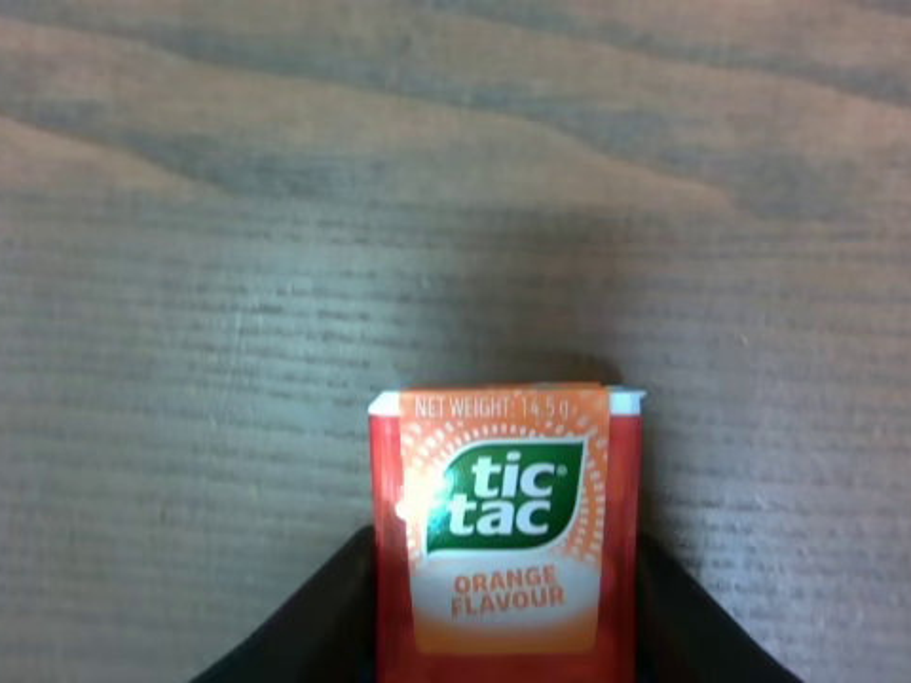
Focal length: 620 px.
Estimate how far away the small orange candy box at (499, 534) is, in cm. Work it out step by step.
Real span ~ 3.4 cm
Opposite edges: (376, 534), (634, 534)
Apparent span = 634 - 376 = 258 px
Depth = focal length * real span / apparent span = 620 * 3.4 / 258 = 8.2 cm
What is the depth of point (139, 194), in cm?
10.0
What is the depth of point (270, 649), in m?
0.064
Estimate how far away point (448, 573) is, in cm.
7.8
